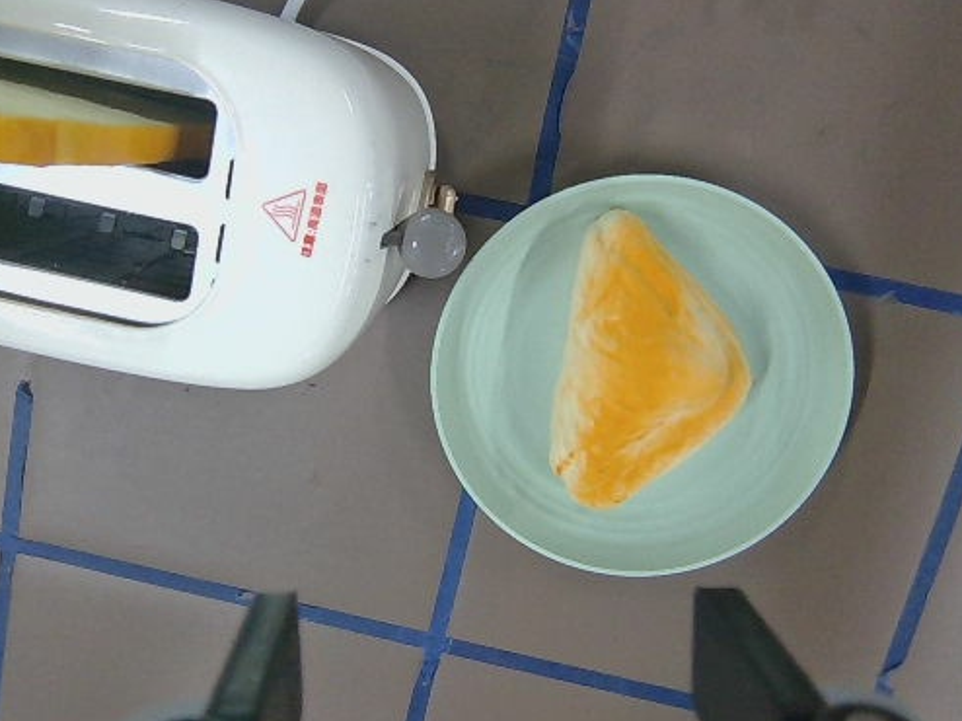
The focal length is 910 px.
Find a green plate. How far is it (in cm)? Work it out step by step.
Pixel: (754, 474)
Endpoints: (431, 375), (851, 375)
Span in pixels = 851 − 431 = 420 px
True span ≈ 19.6 cm
Depth = focal length × true span ÷ span in pixels = 910 × 19.6 ÷ 420 = 42.5 cm
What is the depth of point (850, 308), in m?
0.44
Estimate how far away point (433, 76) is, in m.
0.43
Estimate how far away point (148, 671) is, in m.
0.51
